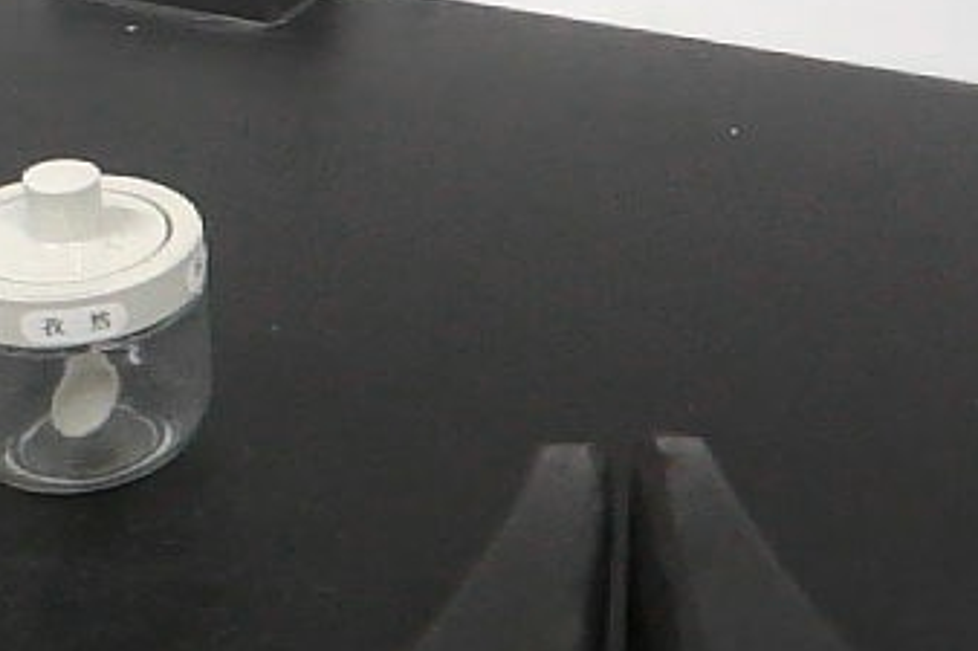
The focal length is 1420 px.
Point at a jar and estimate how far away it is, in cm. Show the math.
Position in the image: (70, 273)
Edge pixels: (55, 160), (91, 490)
Size in pixels = √((91 − 55)² + (490 − 160)²) = 332 px
Actual size ≈ 10.4 cm
Depth = focal length × actual size ÷ size in pixels = 1420 × 10.4 ÷ 332 = 44.5 cm
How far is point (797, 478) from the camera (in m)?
0.491
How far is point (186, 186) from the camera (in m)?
0.640
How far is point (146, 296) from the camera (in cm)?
42.3
